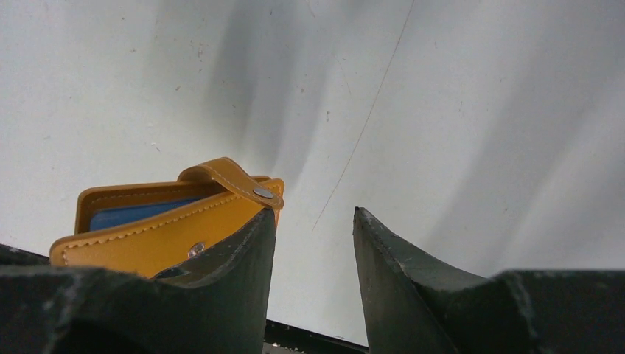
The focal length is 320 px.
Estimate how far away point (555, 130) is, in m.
0.266
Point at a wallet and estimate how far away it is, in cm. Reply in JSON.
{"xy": [148, 224], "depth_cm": 12.1}
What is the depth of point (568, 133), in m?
0.268
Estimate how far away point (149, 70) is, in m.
0.215
